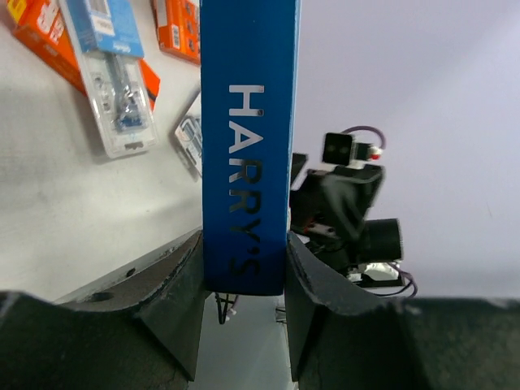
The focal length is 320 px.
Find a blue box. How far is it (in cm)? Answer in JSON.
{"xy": [248, 36], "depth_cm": 10.9}
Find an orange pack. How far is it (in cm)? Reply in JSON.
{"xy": [41, 30], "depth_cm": 30.8}
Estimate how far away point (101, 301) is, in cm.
6.7
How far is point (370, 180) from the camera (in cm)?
33.6
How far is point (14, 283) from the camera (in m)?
0.279
